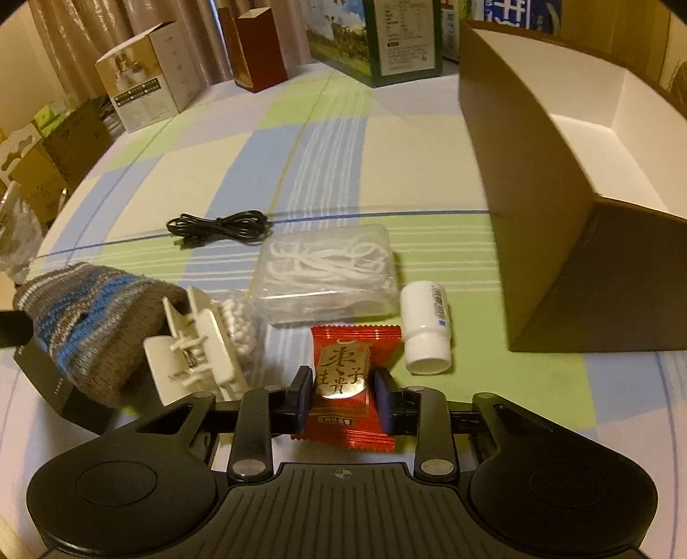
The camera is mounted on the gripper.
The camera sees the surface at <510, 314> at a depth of 0.17 metres.
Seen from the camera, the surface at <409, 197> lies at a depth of 0.25 metres.
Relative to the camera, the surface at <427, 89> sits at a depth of 0.37 metres.
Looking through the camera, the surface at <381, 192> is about 0.26 metres away.
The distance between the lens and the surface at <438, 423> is 0.07 metres.
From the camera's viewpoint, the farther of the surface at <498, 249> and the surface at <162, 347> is the surface at <498, 249>.
